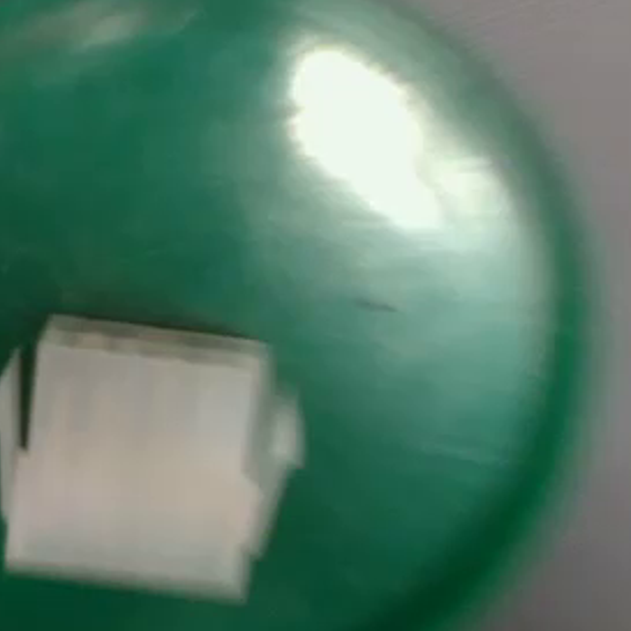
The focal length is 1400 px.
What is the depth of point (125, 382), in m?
0.154
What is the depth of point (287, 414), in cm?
16.6
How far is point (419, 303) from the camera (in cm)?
16.7
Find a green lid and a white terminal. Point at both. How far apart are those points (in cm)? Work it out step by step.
Green lid: at (407, 273), depth: about 16.6 cm
White terminal: at (142, 458), depth: about 15.5 cm
Offset across the image: about 3.7 cm
Depth offset = 16.6 - 15.5 = 1.1 cm
Straight-line distance = sqrt(offset across the image^2 + depth offset^2) = sqrt(3.7^2 + 1.1^2) = 3.9 cm
